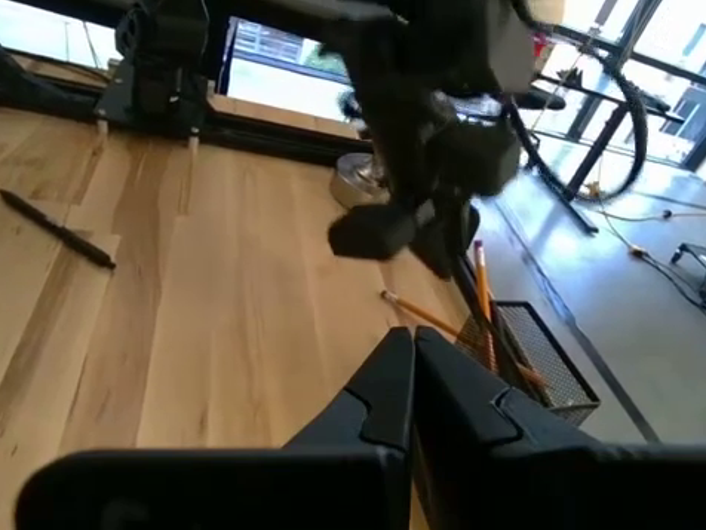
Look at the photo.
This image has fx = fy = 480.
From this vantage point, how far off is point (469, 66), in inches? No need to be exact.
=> 13 inches.
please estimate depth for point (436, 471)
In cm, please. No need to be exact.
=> About 8 centimetres from the camera.
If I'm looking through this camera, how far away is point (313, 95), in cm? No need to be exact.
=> About 321 centimetres from the camera.
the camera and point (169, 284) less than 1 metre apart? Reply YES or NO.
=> YES.
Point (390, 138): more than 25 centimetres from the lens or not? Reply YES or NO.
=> YES.
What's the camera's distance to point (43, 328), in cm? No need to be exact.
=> Close to 36 centimetres.
